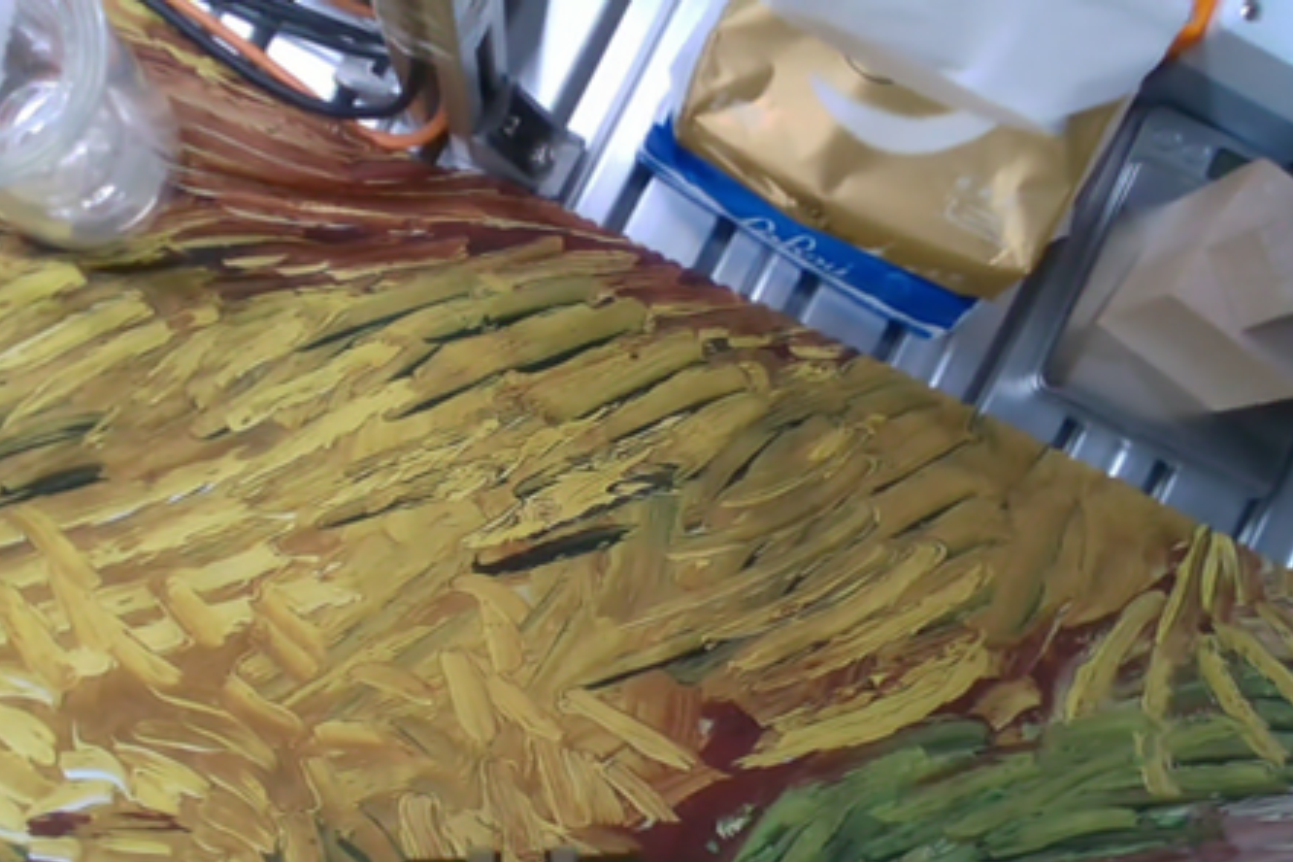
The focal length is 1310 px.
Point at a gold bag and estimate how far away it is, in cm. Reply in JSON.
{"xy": [953, 214], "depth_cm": 44.6}
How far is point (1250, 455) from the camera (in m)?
0.52
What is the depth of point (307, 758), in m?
0.51
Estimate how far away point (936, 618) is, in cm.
52.0
